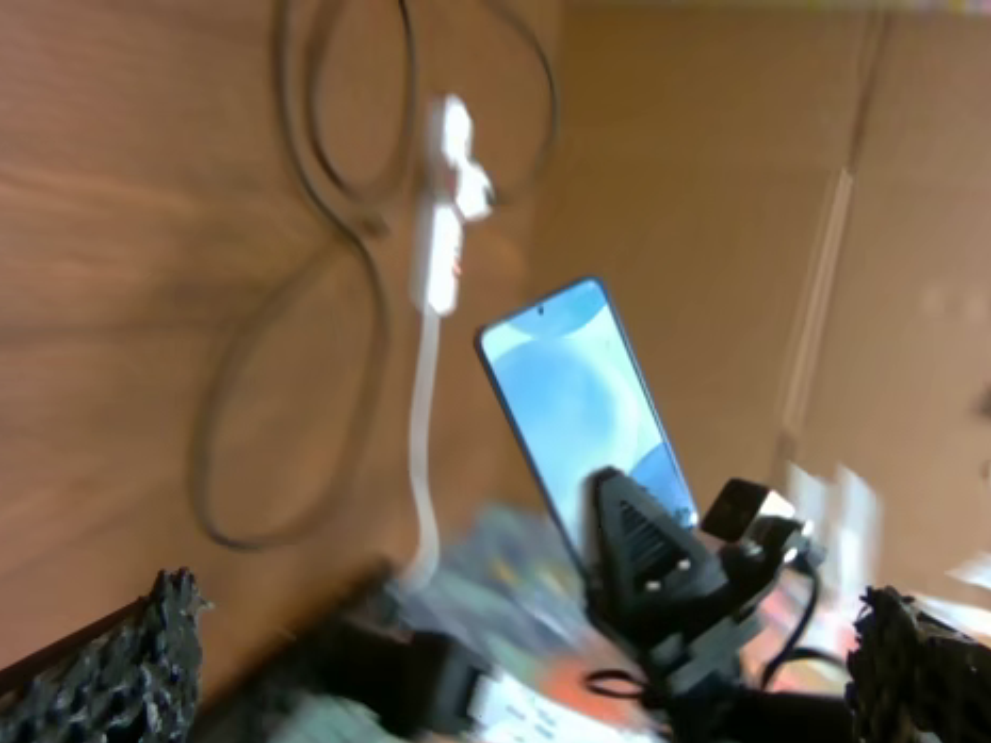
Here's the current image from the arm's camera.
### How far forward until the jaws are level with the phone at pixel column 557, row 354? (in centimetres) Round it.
25 centimetres.

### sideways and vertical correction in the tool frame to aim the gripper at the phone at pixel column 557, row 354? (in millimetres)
Right 10 millimetres; down 69 millimetres.

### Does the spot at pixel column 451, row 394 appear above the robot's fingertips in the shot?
Yes.

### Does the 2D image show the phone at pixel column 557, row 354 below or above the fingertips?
Above.

